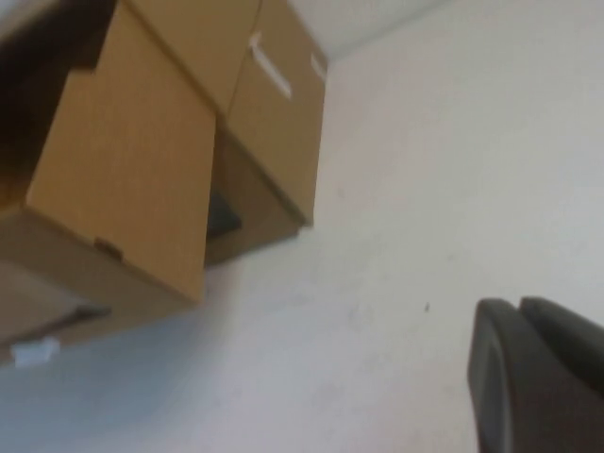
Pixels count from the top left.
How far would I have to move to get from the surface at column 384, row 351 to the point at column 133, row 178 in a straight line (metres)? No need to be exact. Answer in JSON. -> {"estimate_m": 0.20}
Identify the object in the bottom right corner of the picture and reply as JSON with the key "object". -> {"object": "dark gripper finger"}
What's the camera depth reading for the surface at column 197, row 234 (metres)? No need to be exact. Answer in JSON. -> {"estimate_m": 0.38}
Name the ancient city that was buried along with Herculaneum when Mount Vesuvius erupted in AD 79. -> The city was Pompeii.
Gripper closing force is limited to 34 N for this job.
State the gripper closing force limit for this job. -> The gripper closing force limit is 34 N.
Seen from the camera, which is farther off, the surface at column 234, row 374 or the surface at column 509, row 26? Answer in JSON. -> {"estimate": "surface at column 509, row 26"}
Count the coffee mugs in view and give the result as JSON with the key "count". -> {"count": 0}
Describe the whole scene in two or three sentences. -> Brown cardboard boxes with open flaps sit on the left side of a plain, pale surface. The right side of the surface is mostly empty, apart from a dark gripper part reaching in at the lower corner. The picture is somewhat blurry and seen at a tilt.
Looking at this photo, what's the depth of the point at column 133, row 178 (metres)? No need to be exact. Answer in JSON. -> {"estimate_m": 0.34}
